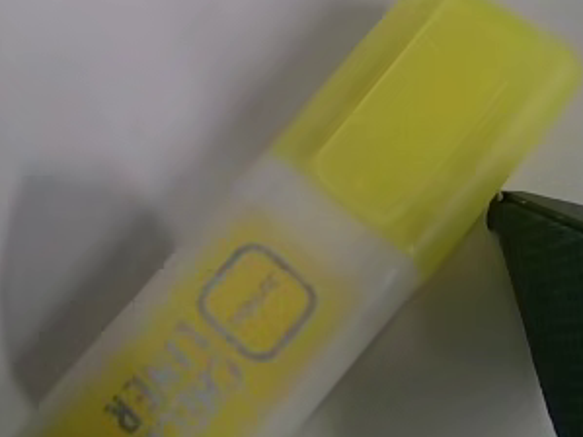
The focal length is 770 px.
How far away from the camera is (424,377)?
10.6 cm

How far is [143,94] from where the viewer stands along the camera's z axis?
11.2 centimetres

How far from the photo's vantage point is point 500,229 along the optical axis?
0.103m

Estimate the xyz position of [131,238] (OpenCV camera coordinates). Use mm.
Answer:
(-23, 3, 108)

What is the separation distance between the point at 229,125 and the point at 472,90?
0.112ft

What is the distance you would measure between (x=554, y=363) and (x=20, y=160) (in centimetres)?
7.4

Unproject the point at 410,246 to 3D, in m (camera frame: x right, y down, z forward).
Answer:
(0.013, 0.003, 0.094)

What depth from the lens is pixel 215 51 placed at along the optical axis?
115 mm

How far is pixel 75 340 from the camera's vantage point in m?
0.104

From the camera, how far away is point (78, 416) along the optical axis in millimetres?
86

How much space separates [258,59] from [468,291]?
0.044 meters

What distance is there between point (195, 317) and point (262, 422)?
13 millimetres

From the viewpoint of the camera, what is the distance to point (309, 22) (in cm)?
11.7

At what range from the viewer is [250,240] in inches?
3.62

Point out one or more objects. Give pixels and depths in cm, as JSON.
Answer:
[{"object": "yellow highlighter", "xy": [322, 244], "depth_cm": 9.2}]
